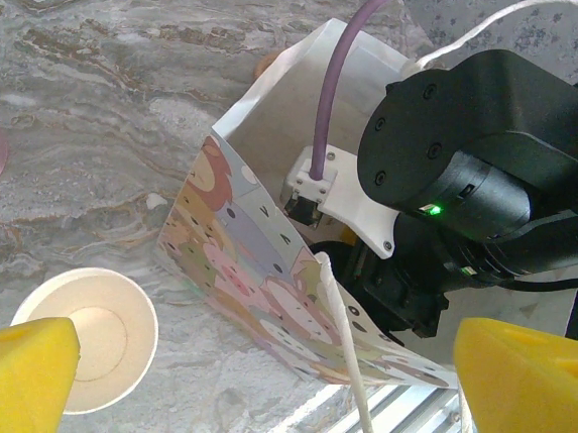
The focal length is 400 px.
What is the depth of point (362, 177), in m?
0.174
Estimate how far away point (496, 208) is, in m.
0.151
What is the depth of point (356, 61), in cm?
23.7
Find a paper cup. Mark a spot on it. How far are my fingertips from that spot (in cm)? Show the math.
Where the fingertips would meet: at (265, 340), depth ≈ 9.3 cm
Paper cup: at (108, 307), depth ≈ 34.4 cm
Forward = object depth - fingertip depth = 34.4 - 9.3 = 25.1 cm
Right of the fingertips ≈ -13.4 cm
Down from the fingertips ≈ 6.6 cm
Total distance = √(forward² + right² + down²) = √(25.1² + (-13.4)² + 6.6²) = 29.2 cm
